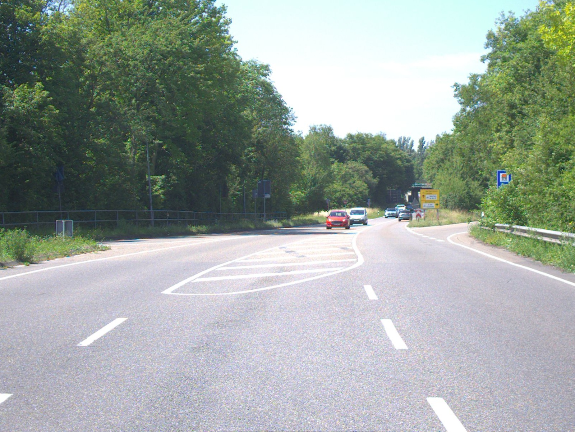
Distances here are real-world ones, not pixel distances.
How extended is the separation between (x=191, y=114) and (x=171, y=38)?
6.75 m

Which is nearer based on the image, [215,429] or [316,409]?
[215,429]

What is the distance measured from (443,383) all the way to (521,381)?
2.24 feet

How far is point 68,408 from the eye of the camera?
8781 millimetres

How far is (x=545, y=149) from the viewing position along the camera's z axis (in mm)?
45476

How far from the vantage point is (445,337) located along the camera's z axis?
43.7 ft

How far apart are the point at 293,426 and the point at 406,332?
18.5ft

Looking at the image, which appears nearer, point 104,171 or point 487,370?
point 487,370

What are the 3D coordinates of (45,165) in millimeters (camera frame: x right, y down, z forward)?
(-10712, -2204, 54616)

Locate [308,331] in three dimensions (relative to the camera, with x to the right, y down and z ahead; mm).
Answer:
(237, 1288, 13873)

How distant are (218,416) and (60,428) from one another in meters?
1.14

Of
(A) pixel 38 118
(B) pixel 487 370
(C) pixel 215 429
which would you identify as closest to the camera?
(C) pixel 215 429

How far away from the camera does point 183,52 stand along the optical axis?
2648 inches

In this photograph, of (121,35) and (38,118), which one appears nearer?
(38,118)

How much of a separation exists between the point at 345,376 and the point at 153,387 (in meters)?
1.65

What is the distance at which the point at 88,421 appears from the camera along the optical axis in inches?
325

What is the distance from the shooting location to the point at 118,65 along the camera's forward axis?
65460 millimetres

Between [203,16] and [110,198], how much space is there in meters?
11.9

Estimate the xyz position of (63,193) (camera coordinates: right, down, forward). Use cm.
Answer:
(-1068, -105, 5867)

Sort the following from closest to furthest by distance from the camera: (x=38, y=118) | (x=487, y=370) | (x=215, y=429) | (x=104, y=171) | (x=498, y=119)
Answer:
(x=215, y=429)
(x=487, y=370)
(x=38, y=118)
(x=498, y=119)
(x=104, y=171)

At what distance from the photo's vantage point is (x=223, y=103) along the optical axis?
237ft

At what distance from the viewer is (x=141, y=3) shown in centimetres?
6881

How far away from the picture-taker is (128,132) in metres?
62.9
